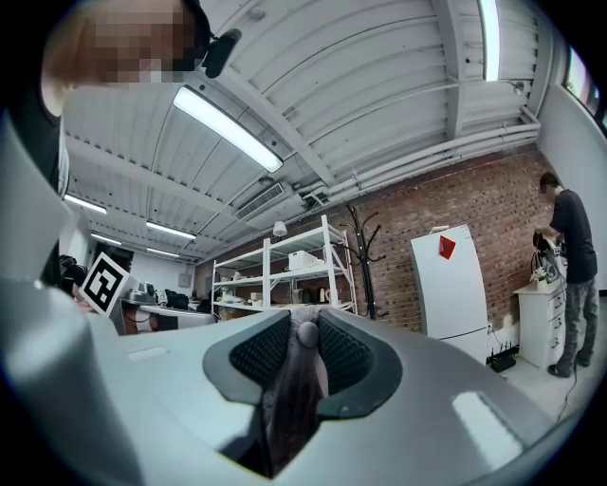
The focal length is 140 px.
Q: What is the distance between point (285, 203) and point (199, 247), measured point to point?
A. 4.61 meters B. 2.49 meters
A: A. 4.61 meters
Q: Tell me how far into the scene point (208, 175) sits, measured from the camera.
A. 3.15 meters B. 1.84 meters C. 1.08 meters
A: B. 1.84 meters
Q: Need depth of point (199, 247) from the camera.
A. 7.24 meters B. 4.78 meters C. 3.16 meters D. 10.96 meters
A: B. 4.78 meters
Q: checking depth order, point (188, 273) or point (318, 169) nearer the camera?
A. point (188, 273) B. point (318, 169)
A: B. point (318, 169)
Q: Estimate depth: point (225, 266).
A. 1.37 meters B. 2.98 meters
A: B. 2.98 meters
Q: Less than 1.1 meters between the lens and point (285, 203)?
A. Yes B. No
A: B. No
